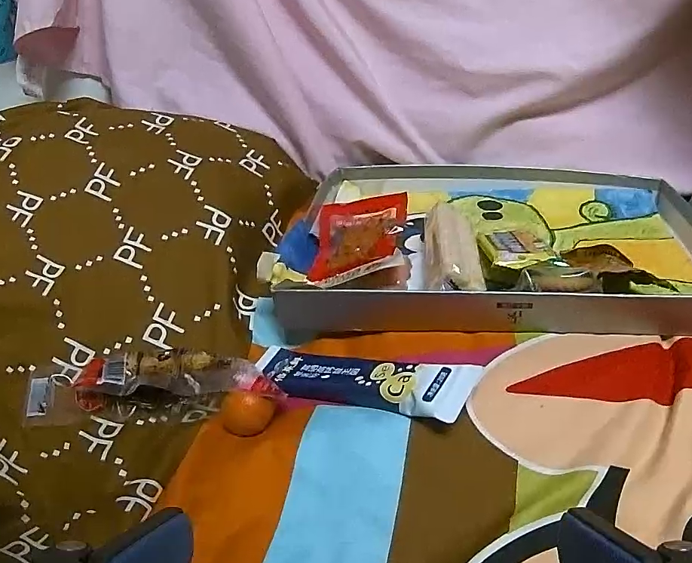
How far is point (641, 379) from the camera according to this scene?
12.49 inches

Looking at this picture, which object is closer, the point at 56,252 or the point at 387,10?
the point at 56,252

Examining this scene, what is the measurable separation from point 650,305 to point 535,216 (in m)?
0.202

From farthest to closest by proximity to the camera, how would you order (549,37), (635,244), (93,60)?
(93,60) > (549,37) > (635,244)

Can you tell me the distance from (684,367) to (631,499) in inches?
4.20

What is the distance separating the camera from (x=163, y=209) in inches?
17.52

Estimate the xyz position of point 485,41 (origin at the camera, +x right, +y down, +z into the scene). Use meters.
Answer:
(0.141, -0.257, 0.542)

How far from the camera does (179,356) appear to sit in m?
0.345

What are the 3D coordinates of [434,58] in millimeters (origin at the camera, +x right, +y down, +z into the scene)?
(88, -235, 551)

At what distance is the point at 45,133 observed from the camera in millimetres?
447

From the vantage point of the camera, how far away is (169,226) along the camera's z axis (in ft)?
1.440

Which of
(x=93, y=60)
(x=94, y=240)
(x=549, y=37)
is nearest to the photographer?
(x=94, y=240)

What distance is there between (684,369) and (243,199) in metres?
0.372

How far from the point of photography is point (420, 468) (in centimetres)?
29.3

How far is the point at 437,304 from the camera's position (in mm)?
366

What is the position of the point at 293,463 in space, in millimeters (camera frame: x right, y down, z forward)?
(-30, 101, 303)

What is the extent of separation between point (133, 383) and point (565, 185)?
453 mm

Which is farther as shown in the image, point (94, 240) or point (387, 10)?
point (387, 10)

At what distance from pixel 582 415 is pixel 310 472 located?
16.3 centimetres

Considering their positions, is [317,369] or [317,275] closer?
[317,369]

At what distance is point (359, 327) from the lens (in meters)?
0.390

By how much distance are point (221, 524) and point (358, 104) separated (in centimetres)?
44.1

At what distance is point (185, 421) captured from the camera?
0.347m
